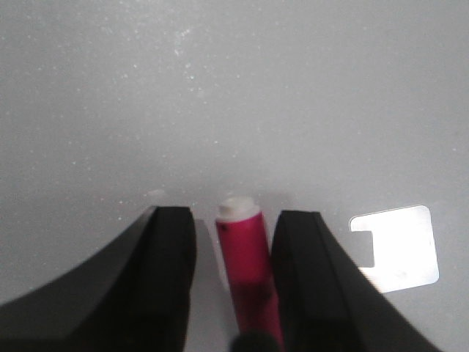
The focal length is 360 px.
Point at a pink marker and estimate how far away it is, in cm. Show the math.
Position in the image: (248, 253)
Opposite edges: (228, 279), (271, 271)
Span in the image = √((271 - 228)² + (279 - 271)²) = 44 px
Actual span ≈ 1.4 cm
Distance = focal length × actual span / span in the image = 360 × 1.4 / 44 = 11.5 cm
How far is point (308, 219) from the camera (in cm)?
10.9
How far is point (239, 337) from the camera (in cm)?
9.4
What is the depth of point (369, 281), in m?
0.085
